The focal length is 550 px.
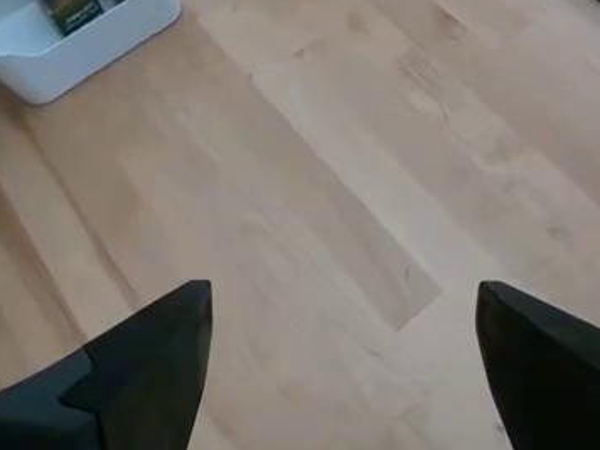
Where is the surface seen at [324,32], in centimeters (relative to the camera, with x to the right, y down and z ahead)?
(2.3, -18.1, 51.0)

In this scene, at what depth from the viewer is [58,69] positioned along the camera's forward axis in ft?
1.56

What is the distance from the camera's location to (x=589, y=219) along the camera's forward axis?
42.3 cm

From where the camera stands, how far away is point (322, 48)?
1.656ft

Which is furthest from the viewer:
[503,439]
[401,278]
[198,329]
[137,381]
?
[401,278]

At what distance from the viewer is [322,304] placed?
1.362 ft

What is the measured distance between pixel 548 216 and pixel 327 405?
0.22 m

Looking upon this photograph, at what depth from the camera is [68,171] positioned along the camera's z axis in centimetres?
47.6

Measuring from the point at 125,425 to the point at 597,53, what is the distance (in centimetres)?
53.1

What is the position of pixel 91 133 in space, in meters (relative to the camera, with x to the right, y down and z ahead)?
(-0.189, -0.083, 0.489)

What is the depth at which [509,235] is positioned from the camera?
1.389ft

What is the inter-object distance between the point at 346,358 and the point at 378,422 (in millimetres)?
48

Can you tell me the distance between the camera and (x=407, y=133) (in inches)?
18.24

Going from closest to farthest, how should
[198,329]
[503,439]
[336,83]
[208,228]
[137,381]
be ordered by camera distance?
1. [137,381]
2. [198,329]
3. [503,439]
4. [208,228]
5. [336,83]

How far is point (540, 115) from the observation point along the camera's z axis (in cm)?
46.0

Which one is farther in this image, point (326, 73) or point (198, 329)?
point (326, 73)

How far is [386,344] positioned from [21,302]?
0.948 feet

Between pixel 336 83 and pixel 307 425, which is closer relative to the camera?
pixel 307 425

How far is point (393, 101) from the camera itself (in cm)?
47.7

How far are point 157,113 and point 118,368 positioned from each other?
0.45m

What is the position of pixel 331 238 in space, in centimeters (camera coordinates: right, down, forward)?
(2.4, 1.0, 43.4)

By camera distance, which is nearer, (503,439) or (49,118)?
(503,439)
